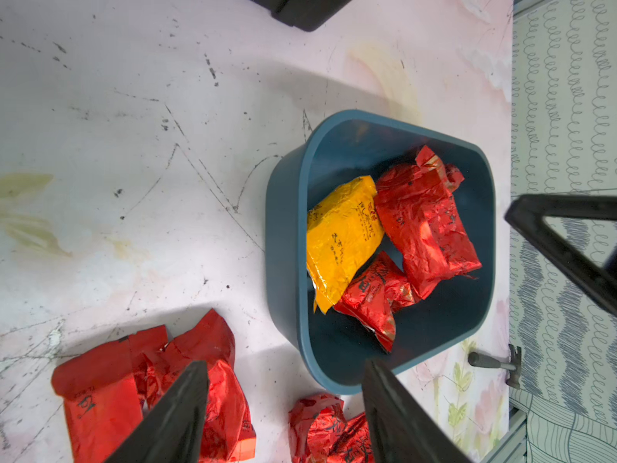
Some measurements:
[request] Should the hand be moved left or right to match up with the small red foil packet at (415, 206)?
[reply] Right.
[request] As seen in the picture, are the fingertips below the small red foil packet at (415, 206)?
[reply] Yes.
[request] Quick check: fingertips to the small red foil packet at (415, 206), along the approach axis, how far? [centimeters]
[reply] Around 13.6 centimeters.
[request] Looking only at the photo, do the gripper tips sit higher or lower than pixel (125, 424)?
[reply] Higher.
